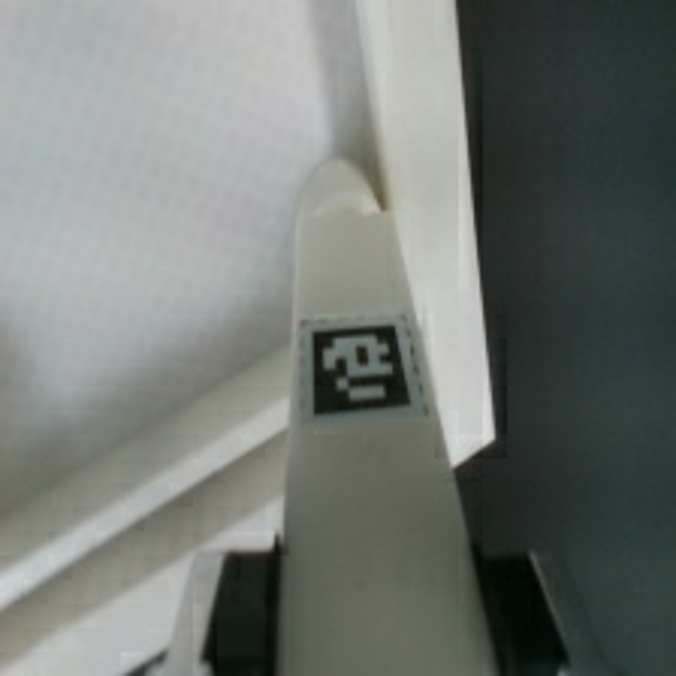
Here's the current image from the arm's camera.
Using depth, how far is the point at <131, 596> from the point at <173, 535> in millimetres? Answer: 20 millimetres.
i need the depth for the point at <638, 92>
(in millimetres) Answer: 195 millimetres.
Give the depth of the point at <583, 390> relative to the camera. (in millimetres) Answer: 227 millimetres.
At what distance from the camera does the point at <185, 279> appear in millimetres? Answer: 186 millimetres.
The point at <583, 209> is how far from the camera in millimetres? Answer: 205 millimetres.
